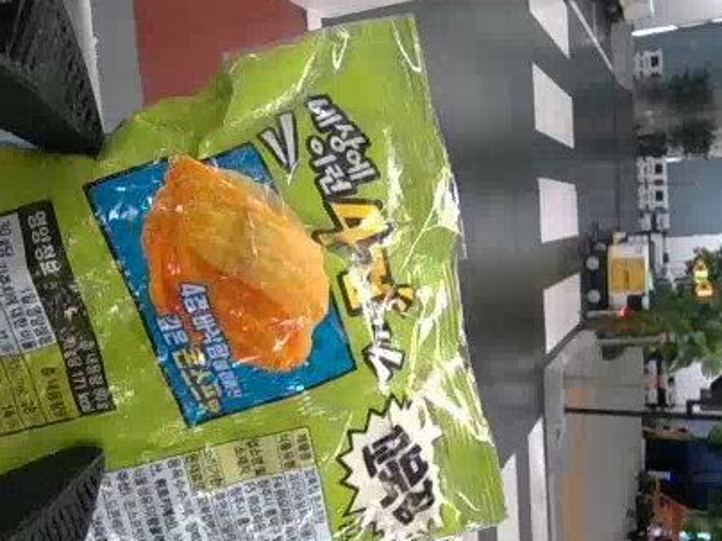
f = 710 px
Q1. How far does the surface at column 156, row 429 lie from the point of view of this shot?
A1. ~178 mm

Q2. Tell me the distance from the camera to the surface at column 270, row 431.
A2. ~182 mm

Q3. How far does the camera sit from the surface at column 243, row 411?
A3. ~180 mm

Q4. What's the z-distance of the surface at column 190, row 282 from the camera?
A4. ~169 mm

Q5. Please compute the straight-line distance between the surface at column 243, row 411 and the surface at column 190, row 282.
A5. ~37 mm

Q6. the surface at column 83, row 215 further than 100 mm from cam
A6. yes

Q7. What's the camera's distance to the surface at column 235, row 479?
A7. ~183 mm

